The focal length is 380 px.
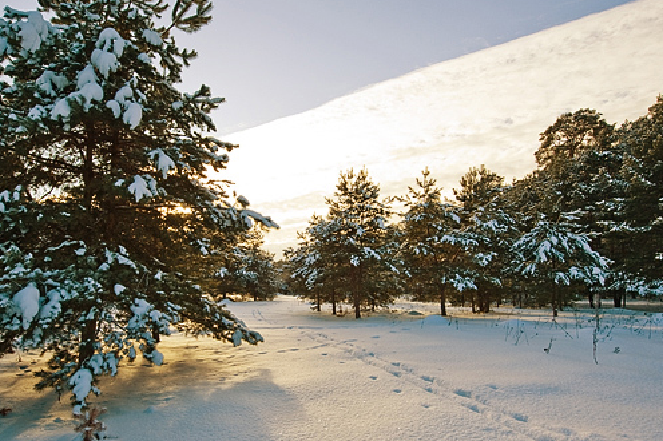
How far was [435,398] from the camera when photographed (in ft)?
15.9

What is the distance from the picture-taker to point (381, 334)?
37.3 ft

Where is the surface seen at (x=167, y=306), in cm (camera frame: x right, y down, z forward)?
(-243, 128, 524)

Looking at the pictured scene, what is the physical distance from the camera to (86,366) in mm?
4219

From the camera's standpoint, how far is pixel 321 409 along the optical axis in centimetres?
449

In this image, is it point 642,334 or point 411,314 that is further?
point 411,314

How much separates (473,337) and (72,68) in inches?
411

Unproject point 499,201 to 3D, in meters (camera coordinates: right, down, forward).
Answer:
(8.88, -0.95, 21.66)

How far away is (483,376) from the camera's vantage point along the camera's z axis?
5891mm

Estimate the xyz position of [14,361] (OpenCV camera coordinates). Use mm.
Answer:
(-6942, 3083, 7364)

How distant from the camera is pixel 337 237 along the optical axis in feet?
56.8

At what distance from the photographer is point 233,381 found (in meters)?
5.87

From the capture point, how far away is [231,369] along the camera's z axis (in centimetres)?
674

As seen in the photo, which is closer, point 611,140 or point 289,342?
point 289,342

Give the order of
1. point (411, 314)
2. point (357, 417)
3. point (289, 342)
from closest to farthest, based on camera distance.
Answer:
point (357, 417) < point (289, 342) < point (411, 314)

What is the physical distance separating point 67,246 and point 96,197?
1.05m

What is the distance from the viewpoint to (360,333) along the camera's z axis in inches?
466

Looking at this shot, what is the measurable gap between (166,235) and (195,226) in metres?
0.52

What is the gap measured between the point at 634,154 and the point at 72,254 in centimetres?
3190

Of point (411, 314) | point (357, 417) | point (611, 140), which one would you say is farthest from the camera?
point (611, 140)

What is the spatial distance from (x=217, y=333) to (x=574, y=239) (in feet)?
52.6

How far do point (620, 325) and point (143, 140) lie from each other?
559 inches

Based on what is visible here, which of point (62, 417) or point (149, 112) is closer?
point (62, 417)
